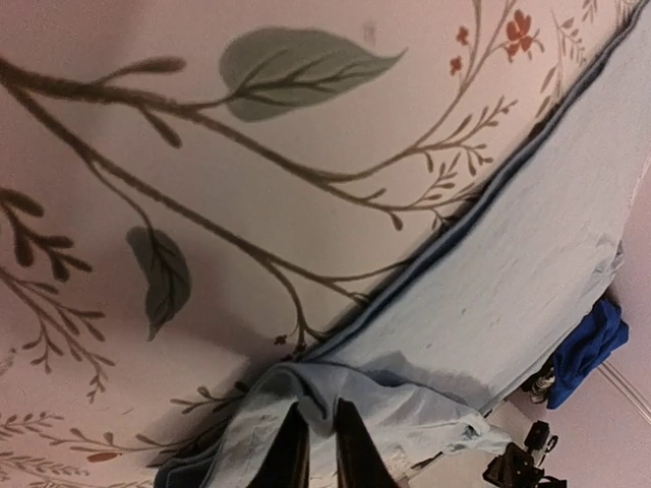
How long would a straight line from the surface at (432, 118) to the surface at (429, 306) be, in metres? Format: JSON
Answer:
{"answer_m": 0.073}
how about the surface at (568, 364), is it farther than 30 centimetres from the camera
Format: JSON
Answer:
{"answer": true}
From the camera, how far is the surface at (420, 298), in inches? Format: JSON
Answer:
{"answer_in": 4.4}
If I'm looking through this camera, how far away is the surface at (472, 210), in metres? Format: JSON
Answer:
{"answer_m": 0.100}
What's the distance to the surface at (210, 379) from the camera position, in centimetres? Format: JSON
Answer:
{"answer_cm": 8.3}
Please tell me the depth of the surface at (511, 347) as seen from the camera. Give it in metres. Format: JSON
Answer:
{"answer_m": 0.283}
